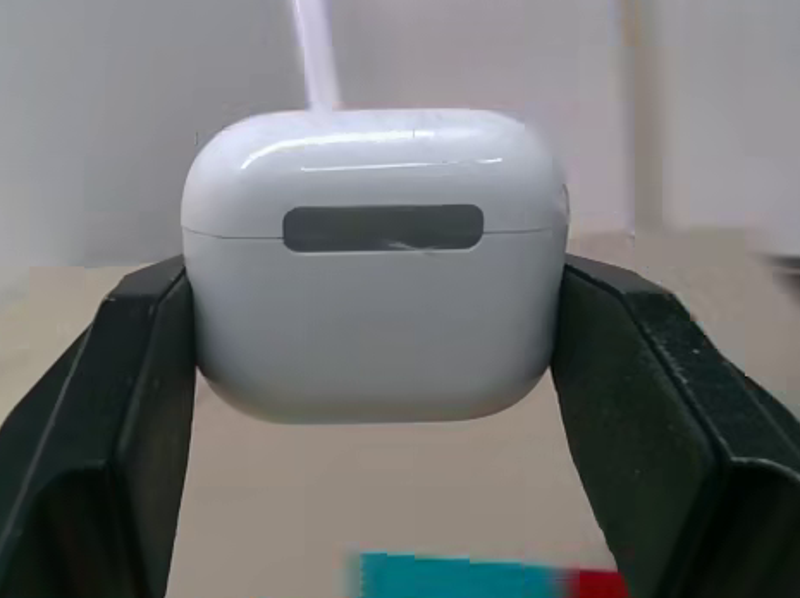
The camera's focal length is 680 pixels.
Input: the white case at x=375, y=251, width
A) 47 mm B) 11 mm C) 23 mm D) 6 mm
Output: A
